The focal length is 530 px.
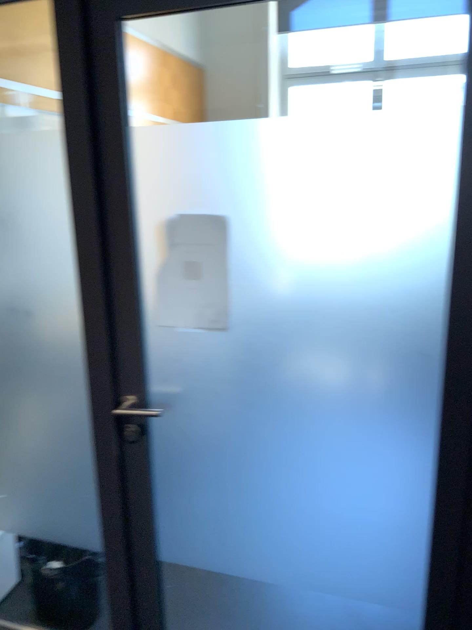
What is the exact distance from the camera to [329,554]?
55.6 inches

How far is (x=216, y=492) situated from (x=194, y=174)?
86cm

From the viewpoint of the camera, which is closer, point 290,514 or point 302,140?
point 302,140

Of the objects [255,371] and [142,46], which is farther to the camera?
[142,46]

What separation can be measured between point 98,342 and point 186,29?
154 inches

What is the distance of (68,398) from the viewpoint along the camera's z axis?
155cm

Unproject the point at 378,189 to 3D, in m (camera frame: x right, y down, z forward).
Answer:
(0.32, -0.26, 1.16)

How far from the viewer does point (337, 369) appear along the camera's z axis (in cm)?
128

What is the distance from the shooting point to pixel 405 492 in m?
1.30

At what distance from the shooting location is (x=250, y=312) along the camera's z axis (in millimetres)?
1328

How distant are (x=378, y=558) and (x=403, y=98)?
112 cm

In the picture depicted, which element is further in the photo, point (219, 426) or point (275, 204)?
point (219, 426)

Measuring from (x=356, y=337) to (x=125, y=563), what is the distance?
40.5 inches

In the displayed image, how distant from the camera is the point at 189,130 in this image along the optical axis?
128 cm

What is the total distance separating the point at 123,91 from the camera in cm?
130

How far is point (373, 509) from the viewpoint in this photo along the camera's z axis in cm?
134

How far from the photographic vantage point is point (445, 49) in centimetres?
104

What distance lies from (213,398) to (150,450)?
268 millimetres

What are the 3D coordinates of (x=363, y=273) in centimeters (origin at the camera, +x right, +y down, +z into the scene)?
(30, -8, 121)

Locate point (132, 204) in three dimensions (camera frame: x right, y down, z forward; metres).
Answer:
(-0.26, -0.27, 1.35)

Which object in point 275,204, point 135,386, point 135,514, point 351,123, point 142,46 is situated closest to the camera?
point 351,123

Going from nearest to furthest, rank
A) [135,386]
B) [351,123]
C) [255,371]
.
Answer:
1. [351,123]
2. [255,371]
3. [135,386]

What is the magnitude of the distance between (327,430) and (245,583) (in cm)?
109
